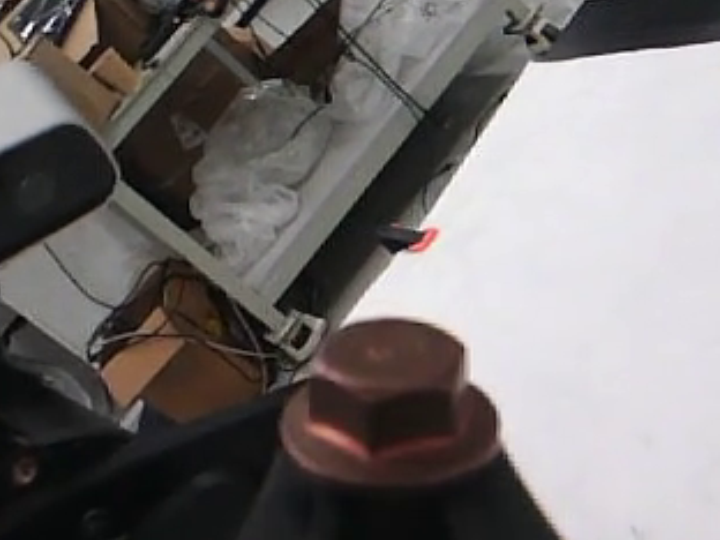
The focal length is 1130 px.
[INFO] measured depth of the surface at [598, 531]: 17.8 in
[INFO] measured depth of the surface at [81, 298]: 94.7 in
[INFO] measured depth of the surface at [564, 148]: 25.7 in
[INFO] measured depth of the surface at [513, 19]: 87.6 in
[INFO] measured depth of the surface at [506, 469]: 4.3 in
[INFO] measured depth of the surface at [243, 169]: 90.5 in
